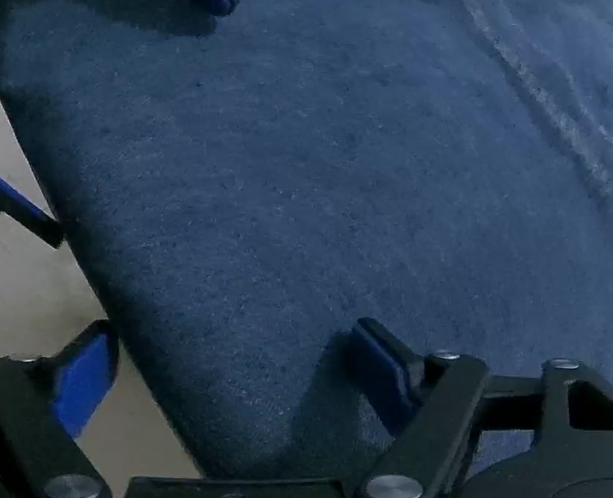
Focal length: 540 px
How far away does the point at (476, 264) sit from the point where this was shot in millimeters? Tell me briefly.
Answer:
Somewhere near 196 millimeters.
is the point at (112, 211) closer than 100 millimeters to the camera
Answer:
No.
what depth is the point at (86, 120) at
Report lengths in millimeters. Answer in a sentence.
Answer:
The point at (86, 120) sits about 143 millimeters away.
